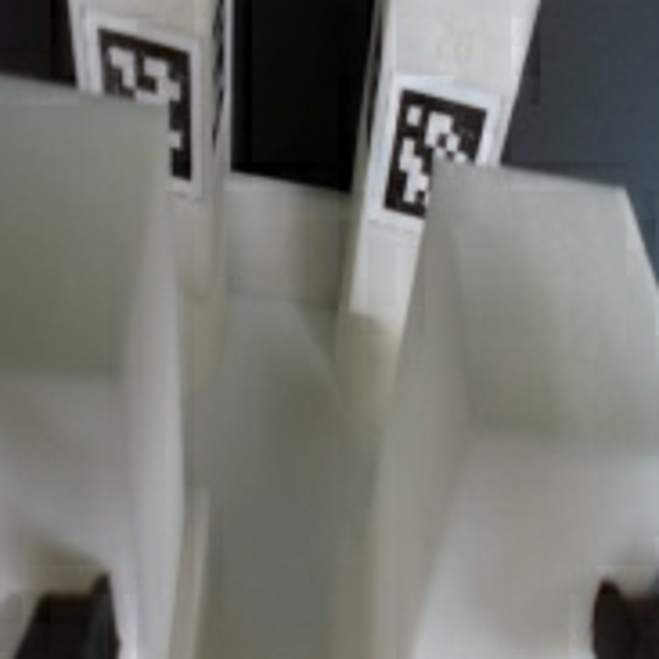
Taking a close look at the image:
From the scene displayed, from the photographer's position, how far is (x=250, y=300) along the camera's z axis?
0.18m

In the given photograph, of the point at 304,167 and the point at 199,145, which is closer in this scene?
the point at 199,145

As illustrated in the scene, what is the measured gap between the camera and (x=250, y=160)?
0.19 meters

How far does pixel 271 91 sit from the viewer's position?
7.23 inches

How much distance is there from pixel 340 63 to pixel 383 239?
4.7 cm

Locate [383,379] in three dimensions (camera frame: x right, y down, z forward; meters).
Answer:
(0.016, 0.008, 0.167)

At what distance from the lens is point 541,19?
0.19m

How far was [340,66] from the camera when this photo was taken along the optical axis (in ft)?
0.60

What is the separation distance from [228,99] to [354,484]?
0.241 feet

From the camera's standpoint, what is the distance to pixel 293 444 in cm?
16.7

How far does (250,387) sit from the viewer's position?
17.3 centimetres

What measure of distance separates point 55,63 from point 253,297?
0.07m

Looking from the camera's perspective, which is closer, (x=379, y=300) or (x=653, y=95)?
(x=379, y=300)

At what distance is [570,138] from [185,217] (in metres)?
0.13

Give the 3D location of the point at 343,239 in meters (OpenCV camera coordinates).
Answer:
(0.004, -0.016, 0.176)

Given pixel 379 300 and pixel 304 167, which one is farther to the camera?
pixel 304 167

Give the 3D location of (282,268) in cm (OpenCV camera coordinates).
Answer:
(-1.5, -1.1, 18.1)

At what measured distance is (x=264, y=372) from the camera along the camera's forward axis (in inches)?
6.89

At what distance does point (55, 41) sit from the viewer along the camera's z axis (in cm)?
17.6

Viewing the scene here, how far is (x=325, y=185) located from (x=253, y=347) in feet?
0.13

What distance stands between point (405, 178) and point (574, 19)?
0.259ft
